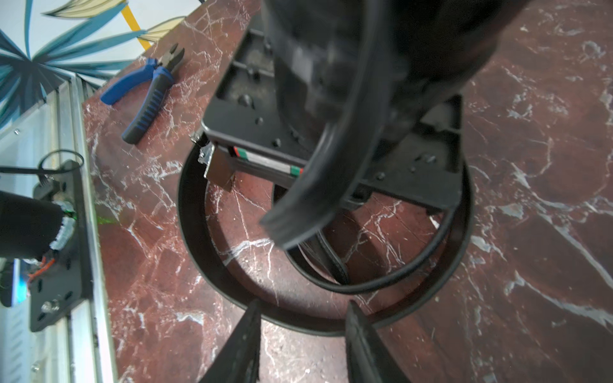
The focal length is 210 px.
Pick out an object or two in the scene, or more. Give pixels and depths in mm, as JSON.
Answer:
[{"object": "coiled belt", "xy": [203, 255], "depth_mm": 195}]

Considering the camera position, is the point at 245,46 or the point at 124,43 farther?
the point at 124,43

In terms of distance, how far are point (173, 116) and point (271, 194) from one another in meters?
0.19

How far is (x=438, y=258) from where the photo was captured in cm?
15.5

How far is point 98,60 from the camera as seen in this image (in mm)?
414

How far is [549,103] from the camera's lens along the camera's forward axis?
167 mm

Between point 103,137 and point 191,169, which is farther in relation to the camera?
point 103,137

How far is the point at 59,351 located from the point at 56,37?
457 mm

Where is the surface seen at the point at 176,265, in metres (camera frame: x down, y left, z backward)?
(0.071, 0.124, -0.215)

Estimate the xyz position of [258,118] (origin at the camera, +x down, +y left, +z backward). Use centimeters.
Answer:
(-2.6, 1.7, -8.5)

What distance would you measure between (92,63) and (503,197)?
2.119 ft

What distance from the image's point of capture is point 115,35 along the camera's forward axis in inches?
15.79

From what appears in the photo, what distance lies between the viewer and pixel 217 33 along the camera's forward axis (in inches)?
12.81

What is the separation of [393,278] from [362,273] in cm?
2.7

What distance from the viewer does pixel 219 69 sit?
29.6 cm

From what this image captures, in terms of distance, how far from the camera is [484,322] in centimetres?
13.7

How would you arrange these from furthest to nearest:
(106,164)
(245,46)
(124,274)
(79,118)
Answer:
1. (79,118)
2. (106,164)
3. (124,274)
4. (245,46)

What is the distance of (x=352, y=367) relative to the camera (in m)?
0.08
